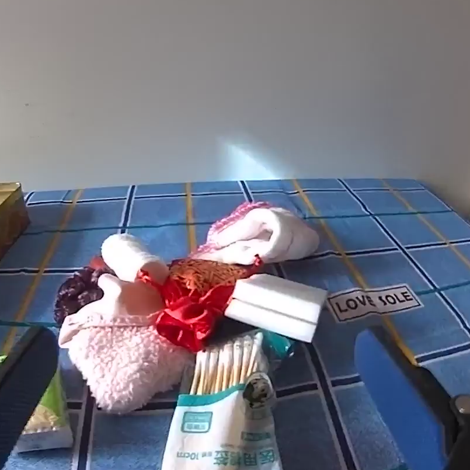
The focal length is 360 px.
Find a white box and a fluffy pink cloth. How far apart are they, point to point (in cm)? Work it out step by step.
White box: at (274, 307), depth ≈ 21.3 cm
Fluffy pink cloth: at (122, 365), depth ≈ 20.1 cm
Gap across the image ≈ 9.9 cm
Depth gap = 21.3 - 20.1 = 1.2 cm
Total distance = sqrt(gap across the image^2 + depth gap^2) = sqrt(9.9^2 + 1.2^2) = 10.0 cm
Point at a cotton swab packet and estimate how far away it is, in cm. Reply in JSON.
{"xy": [227, 430], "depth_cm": 16.5}
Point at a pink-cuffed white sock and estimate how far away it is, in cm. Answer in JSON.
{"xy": [274, 231], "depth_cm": 28.1}
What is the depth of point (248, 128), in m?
0.490
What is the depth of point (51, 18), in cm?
38.6
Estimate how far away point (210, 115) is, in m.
0.477
